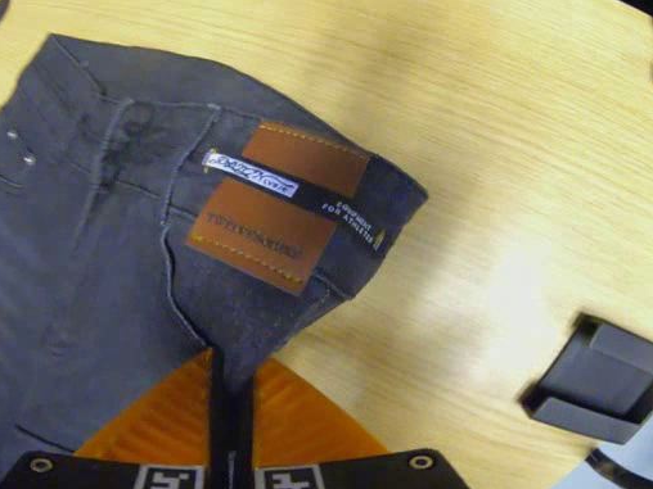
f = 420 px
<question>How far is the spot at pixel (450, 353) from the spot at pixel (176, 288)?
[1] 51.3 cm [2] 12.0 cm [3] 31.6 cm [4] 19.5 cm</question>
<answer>[2] 12.0 cm</answer>
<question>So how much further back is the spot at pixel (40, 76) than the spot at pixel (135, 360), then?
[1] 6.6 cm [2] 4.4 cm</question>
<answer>[2] 4.4 cm</answer>
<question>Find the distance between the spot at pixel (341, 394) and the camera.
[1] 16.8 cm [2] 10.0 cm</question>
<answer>[1] 16.8 cm</answer>
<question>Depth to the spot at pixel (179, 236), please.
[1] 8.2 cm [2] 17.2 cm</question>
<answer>[2] 17.2 cm</answer>
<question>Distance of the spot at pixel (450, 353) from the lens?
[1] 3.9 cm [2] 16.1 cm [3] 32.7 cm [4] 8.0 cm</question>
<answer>[2] 16.1 cm</answer>
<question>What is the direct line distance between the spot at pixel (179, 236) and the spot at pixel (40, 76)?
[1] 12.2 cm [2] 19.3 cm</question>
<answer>[2] 19.3 cm</answer>
